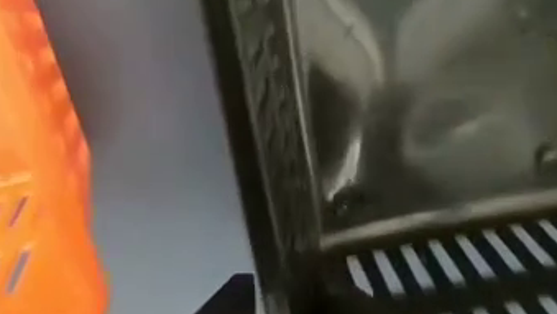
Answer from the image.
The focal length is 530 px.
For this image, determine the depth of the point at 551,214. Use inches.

Approx. 5.6 inches.

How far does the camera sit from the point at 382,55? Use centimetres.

Approx. 13.2 centimetres.

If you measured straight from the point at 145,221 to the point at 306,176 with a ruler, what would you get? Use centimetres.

Approx. 4.6 centimetres.

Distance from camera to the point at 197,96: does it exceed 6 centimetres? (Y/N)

Y.

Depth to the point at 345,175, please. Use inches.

Approx. 5.5 inches.

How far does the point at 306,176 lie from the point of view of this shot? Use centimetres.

Approx. 13.2 centimetres.

